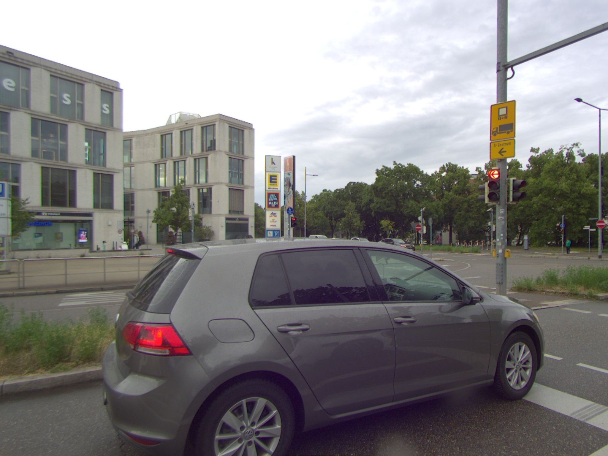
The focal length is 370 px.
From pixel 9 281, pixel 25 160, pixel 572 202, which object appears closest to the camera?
pixel 9 281

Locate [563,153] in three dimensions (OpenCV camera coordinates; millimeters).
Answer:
(34398, -9482, 48236)

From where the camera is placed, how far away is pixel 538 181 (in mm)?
48481

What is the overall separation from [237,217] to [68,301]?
4175 cm

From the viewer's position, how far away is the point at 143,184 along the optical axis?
56.8 m

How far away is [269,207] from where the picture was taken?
39503 millimetres

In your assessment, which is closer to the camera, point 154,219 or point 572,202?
point 154,219

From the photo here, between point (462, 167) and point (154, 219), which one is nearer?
point (154, 219)

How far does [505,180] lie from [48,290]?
54928mm

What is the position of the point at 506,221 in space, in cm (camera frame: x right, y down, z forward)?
(2907, -90, 5241)

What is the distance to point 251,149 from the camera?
53.3m

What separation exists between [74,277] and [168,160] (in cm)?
4210

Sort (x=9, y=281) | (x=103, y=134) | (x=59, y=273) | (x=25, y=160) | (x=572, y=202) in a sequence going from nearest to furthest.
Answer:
(x=9, y=281) → (x=59, y=273) → (x=25, y=160) → (x=103, y=134) → (x=572, y=202)

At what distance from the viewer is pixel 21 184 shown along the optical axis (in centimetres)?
3254

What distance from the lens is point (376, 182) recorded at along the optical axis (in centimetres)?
6068

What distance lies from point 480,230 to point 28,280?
68.1 metres

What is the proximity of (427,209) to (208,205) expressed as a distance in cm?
3268

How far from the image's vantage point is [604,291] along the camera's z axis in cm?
951

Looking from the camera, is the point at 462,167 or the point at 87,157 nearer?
the point at 87,157

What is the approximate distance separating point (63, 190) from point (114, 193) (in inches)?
174

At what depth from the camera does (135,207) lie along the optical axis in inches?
2253

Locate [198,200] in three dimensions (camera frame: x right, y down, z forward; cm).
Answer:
(-1421, -364, 5123)

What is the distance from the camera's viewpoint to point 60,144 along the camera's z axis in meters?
42.9
